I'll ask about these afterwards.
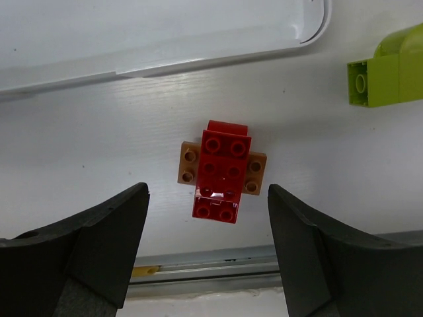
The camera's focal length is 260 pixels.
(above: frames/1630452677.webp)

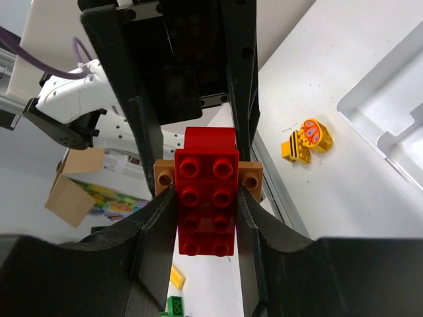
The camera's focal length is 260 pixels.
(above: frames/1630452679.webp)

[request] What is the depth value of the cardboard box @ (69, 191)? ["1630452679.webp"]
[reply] 27.3 in.
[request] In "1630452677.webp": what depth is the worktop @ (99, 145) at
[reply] 8.8 in.
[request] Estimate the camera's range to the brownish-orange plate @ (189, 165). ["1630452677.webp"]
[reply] 7.7 in.
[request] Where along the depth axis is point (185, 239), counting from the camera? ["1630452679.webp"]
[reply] 5.7 in.
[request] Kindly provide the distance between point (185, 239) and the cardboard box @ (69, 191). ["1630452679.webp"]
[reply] 26.4 in.
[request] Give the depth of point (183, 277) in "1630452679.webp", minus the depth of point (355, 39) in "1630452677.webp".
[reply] 19.1 in.
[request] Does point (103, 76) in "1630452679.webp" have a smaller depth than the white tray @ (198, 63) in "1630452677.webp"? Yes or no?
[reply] No.
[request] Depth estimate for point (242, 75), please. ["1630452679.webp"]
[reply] 6.5 in.
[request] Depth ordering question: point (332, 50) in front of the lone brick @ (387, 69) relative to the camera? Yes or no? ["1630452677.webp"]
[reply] No.
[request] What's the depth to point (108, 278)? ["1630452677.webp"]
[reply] 3.9 in.
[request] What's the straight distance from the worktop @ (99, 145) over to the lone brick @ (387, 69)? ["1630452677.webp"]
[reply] 8.9 in.
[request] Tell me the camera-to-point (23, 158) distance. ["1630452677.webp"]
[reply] 9.1 in.
